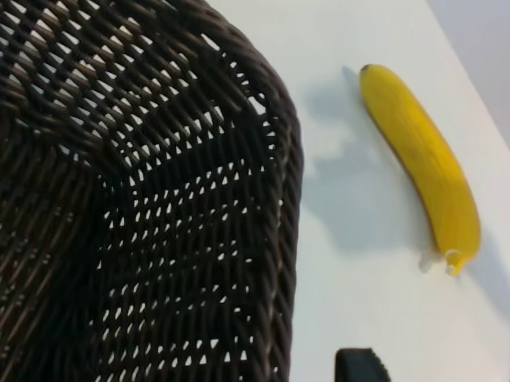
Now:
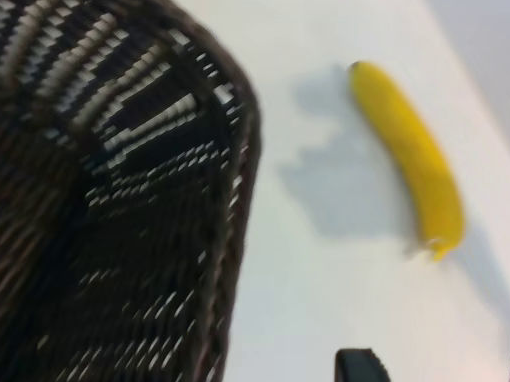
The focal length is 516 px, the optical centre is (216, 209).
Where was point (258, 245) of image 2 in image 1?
hidden
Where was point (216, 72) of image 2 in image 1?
[247, 81]
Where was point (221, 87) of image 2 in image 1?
[254, 97]
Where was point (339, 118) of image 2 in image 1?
[351, 125]
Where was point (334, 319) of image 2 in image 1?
[355, 338]
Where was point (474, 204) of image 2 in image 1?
[482, 212]
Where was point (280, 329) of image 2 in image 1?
[302, 352]
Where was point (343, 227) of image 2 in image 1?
[360, 240]
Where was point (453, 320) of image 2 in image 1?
[469, 333]
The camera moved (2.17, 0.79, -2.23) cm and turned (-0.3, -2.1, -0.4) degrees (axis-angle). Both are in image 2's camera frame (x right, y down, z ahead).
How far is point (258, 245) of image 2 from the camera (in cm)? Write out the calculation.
Same point in image 1: hidden, so can't triangulate
Depth by eye ≈ 34.6 cm
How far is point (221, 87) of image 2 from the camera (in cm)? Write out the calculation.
Same point in image 1: (254, 97)
Lens distortion: small
Corrected for the turn = (254, 97) rotated by (0.3, 2.1, 0.4) degrees = (274, 94)
Disparity in x = 274 − 221 = 53 px
Pixels from centre = 274 − 216 = 58 px
Depth = (focal length × move right − pixels from centre × move ahead) / disparity = (516 × 2.17 − 58 × (-2.23)) / 53 = (1119.72 − (-129.34)) / 53 = 1249.06 / 53 = 23.6 cm
